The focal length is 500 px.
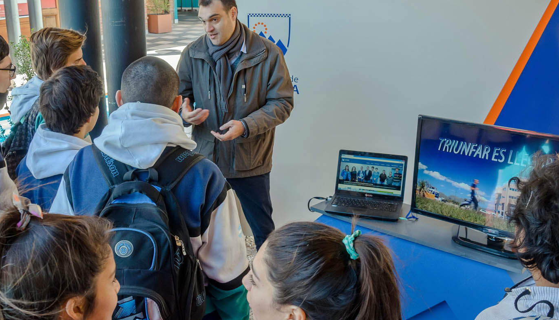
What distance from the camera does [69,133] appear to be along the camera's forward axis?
1855mm

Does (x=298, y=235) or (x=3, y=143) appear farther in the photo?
(x=3, y=143)

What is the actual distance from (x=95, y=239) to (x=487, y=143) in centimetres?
160

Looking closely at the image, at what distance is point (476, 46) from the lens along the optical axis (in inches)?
119

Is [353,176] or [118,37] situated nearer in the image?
[353,176]

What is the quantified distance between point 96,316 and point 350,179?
1546 millimetres

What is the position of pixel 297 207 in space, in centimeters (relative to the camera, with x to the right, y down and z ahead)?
(14, 36, 378)

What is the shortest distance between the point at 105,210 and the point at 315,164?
7.80 feet

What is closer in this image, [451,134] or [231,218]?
[231,218]

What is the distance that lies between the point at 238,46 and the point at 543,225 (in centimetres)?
198

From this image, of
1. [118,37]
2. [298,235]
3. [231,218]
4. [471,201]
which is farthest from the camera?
[118,37]

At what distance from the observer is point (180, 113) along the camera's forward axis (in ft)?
9.79

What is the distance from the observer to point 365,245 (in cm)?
112

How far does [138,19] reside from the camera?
9.62ft

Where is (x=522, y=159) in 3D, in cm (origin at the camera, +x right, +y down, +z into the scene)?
(95, 0, 202)

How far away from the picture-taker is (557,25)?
2771 millimetres

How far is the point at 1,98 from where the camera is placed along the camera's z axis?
1.96 m

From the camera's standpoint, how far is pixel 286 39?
3.47 metres

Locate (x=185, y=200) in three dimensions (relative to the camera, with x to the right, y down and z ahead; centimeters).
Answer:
(-29, 12, 151)

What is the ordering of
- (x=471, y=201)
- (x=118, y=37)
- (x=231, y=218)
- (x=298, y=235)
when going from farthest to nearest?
(x=118, y=37)
(x=471, y=201)
(x=231, y=218)
(x=298, y=235)

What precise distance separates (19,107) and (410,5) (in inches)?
90.7

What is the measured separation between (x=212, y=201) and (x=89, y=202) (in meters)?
0.39

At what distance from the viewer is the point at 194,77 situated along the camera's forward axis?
116 inches
